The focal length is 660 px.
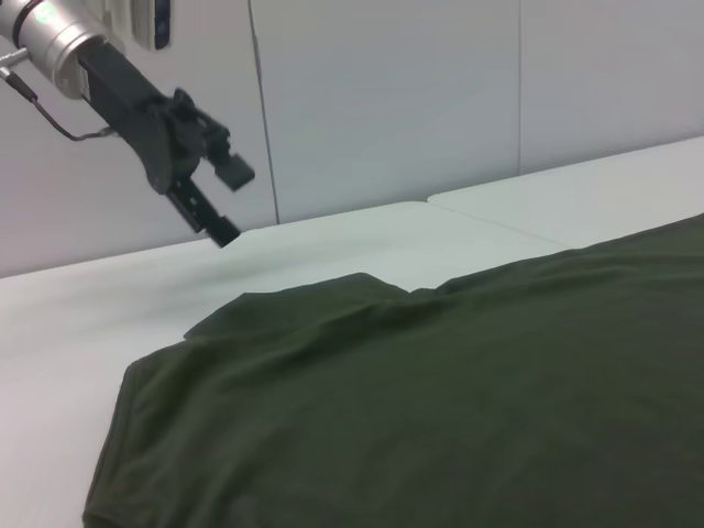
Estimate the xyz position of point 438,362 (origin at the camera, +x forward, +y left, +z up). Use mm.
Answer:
(440, -53, -64)

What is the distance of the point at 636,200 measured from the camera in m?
0.813

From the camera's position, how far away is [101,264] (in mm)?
757

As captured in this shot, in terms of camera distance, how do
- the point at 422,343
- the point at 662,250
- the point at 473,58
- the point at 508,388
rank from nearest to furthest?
the point at 508,388 < the point at 422,343 < the point at 662,250 < the point at 473,58

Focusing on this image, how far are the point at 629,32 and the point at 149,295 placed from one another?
0.820 meters

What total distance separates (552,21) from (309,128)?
1.311 ft

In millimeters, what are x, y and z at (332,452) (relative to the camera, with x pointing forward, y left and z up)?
(351, 14, -99)

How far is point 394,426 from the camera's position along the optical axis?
37.2 cm

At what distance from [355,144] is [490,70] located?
0.228 meters

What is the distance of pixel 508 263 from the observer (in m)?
0.628

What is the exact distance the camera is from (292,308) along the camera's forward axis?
0.554 meters

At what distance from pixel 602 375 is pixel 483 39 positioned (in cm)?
63.8

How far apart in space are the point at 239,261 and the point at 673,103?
0.797 meters

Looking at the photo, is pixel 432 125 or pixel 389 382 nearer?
pixel 389 382

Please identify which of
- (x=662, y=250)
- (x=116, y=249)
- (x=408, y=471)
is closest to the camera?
(x=408, y=471)

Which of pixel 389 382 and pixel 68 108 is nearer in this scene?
pixel 389 382

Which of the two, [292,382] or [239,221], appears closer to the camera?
[292,382]

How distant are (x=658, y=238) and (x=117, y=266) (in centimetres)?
57.2

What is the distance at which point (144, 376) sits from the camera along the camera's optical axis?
1.448ft

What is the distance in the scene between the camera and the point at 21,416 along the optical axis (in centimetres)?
44.6

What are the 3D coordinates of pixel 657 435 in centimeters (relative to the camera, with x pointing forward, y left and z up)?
(34.6, -15.4, -8.8)

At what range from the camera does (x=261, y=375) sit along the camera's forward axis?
43.8 cm

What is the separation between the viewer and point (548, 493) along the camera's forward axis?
30.8cm
